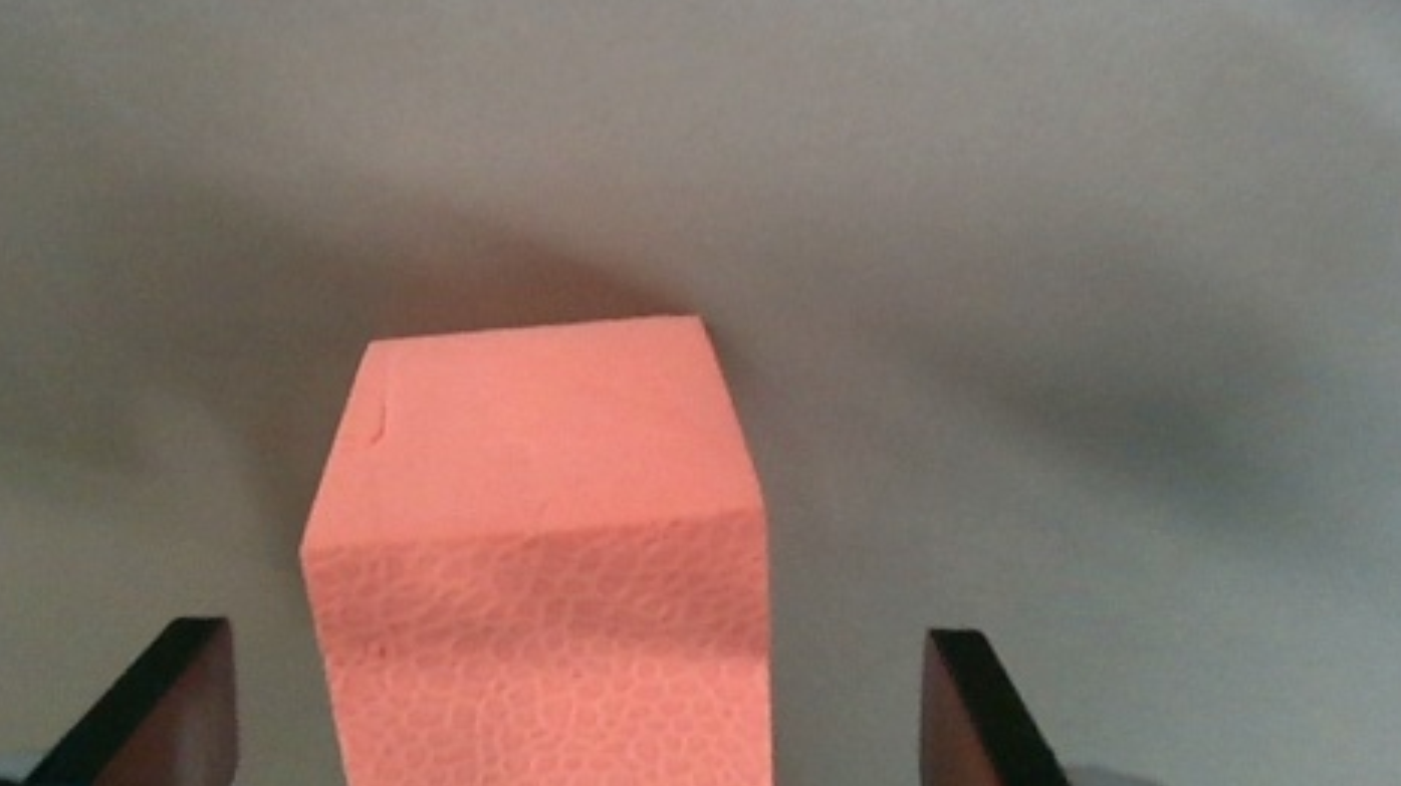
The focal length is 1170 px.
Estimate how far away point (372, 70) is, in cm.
18.4
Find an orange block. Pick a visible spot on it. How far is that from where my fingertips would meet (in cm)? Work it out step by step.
Where the fingertips would meet: at (581, 686), depth ≈ 16.4 cm
Orange block: at (534, 540), depth ≈ 14.2 cm
Forward = object depth - fingertip depth = 14.2 - 16.4 = -2.2 cm
Right of the fingertips ≈ -0.4 cm
Down from the fingertips ≈ -2.6 cm
Total distance = sqrt(forward^2 + right^2 + down^2) = sqrt((-2.2)^2 + (-0.4)^2 + (-2.6)^2) = 3.4 cm
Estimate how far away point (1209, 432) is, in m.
0.22
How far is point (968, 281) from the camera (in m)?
0.21
